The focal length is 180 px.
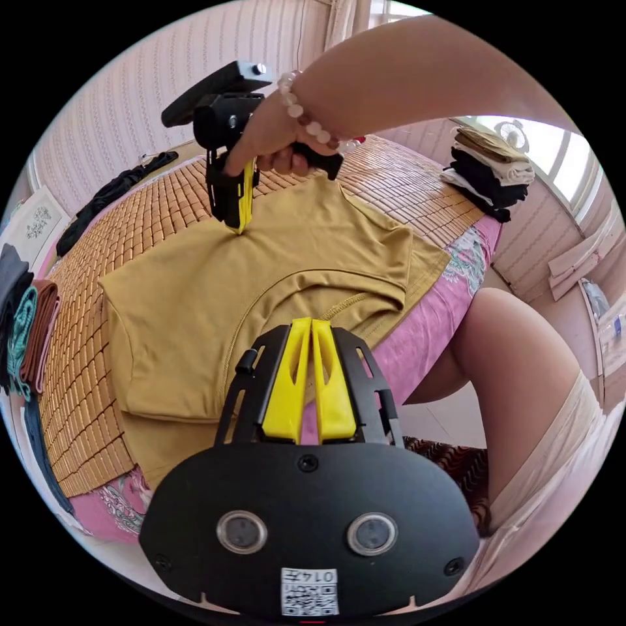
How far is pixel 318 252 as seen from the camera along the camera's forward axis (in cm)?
26.8

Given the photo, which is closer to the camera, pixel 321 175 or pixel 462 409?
pixel 321 175

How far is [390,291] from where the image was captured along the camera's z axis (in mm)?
236

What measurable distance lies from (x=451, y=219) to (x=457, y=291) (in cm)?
28.4

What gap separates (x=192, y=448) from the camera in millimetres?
139

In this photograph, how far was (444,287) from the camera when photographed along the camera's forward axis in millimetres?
266

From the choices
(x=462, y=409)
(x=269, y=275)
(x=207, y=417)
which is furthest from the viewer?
(x=462, y=409)

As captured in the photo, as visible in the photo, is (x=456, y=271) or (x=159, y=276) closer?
(x=159, y=276)

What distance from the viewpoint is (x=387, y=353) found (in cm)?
20.9

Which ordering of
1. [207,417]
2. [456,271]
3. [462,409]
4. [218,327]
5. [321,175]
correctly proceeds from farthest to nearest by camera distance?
[462,409] > [321,175] > [456,271] > [218,327] > [207,417]

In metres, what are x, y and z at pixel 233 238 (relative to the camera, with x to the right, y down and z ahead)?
(-0.135, -0.134, 0.272)

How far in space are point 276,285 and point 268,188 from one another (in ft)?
1.032

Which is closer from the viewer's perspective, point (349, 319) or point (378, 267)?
point (349, 319)

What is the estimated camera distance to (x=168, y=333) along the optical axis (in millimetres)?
193

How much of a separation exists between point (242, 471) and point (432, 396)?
53.6cm

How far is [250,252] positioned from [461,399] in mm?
1151

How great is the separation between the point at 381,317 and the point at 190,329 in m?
0.242

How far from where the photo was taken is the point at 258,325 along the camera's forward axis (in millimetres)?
209

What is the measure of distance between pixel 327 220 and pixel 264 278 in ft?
0.561

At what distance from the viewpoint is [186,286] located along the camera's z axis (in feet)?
0.737

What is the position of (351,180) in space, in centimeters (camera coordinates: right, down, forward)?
(10.2, -38.0, 41.3)

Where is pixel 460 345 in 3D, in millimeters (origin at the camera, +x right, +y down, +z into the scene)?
(302, 54, 307)

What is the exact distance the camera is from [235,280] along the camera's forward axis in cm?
23.6
